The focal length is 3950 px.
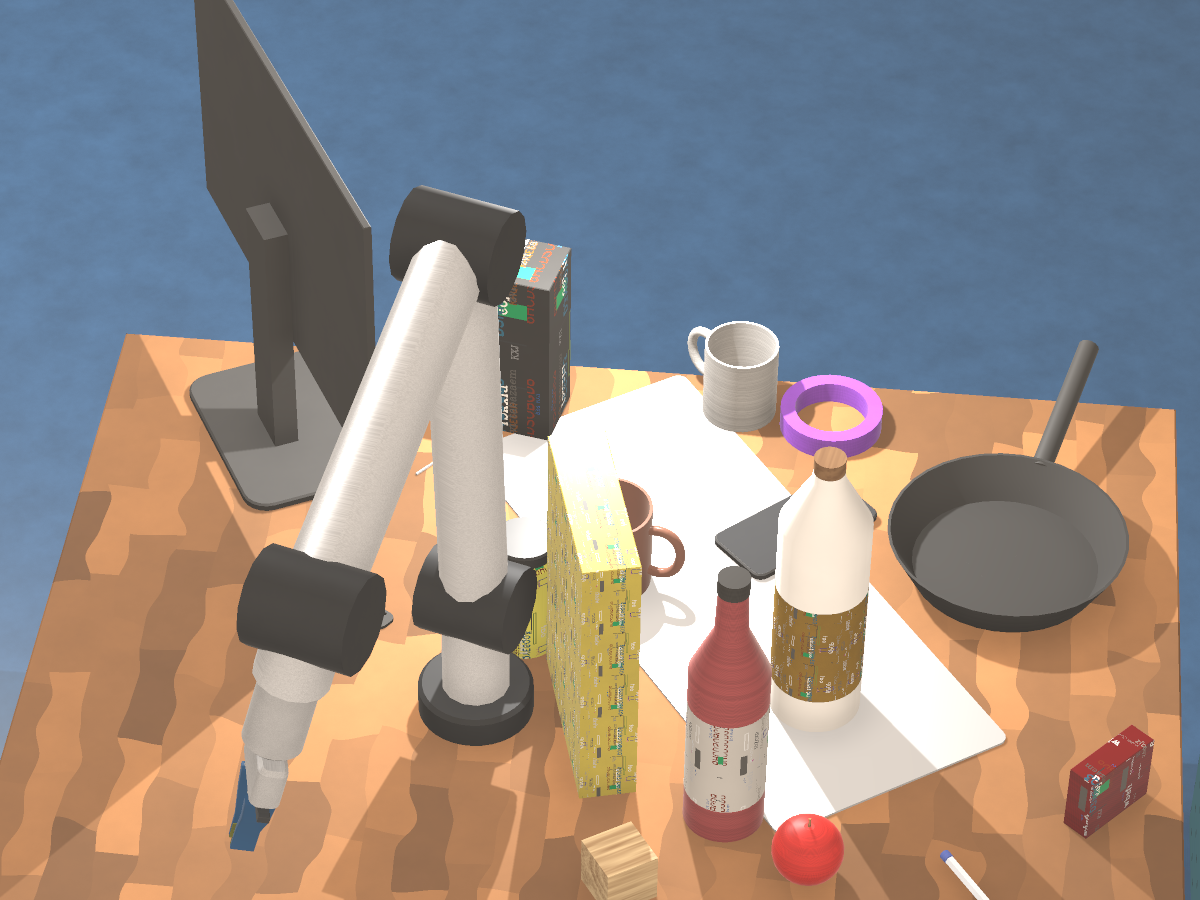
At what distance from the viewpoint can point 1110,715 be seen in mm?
3793

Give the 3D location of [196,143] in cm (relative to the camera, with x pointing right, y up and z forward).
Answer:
(-56.2, 42.7, 549.6)

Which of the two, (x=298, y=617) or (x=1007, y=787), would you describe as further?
(x=1007, y=787)

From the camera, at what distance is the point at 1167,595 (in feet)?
12.861

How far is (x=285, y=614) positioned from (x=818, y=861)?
704 mm

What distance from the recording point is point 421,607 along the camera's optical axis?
12.041 feet

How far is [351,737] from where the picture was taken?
147.94 inches

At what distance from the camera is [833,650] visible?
3697 mm

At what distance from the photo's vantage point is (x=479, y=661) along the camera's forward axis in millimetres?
3705

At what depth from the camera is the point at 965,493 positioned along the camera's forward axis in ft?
13.154

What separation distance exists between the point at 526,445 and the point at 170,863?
66.7 cm

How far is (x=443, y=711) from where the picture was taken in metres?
3.736

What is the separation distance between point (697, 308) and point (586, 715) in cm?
167.1

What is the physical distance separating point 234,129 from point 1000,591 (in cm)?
90.0

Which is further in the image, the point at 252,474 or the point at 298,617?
the point at 252,474

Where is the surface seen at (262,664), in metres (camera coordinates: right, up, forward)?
(-0.269, -0.171, 3.142)

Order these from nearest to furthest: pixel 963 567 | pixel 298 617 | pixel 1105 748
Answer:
pixel 298 617 → pixel 1105 748 → pixel 963 567
